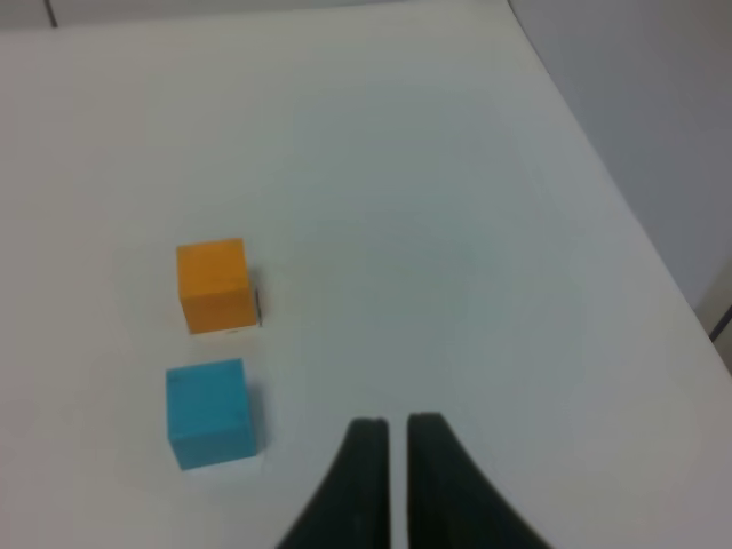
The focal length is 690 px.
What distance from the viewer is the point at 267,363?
0.427 meters

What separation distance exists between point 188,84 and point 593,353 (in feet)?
1.314

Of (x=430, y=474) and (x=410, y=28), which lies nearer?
(x=430, y=474)

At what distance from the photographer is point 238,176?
1.748ft

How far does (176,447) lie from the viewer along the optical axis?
0.361 meters

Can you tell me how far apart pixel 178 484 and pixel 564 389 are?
0.750 feet

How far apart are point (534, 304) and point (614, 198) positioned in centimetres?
13.0

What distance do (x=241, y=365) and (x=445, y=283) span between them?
0.519 feet

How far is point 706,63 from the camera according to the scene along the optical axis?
0.417 metres

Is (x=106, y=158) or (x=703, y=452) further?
(x=106, y=158)

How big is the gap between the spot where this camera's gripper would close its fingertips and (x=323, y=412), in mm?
292

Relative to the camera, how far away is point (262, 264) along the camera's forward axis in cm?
47.7

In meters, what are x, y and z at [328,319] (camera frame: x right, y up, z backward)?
(-0.026, -0.028, -0.450)

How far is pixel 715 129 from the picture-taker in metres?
0.419

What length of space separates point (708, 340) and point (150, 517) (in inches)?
13.83

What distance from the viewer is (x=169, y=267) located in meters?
0.472

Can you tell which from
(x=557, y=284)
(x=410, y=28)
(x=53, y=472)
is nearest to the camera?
(x=53, y=472)

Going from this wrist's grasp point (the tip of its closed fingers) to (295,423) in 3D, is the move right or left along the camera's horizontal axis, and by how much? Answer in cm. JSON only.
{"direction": "left", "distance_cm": 4.4}

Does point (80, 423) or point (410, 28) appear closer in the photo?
point (80, 423)

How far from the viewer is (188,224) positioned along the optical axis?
1.635ft

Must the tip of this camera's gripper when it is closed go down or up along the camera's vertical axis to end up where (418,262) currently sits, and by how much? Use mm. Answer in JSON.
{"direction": "up", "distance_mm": 39}

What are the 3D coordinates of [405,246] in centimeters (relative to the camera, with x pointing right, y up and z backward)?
(2.6, 2.1, -49.3)

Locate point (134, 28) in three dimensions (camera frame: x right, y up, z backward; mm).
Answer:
(-218, 231, -655)

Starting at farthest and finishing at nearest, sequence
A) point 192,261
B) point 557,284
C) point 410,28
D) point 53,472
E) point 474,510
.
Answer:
point 410,28 > point 557,284 > point 192,261 > point 53,472 > point 474,510

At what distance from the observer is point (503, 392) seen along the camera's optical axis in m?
0.420

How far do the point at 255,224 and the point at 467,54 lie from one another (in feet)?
0.932

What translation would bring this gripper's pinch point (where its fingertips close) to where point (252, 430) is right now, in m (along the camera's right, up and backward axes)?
(-0.064, -0.052, -0.247)
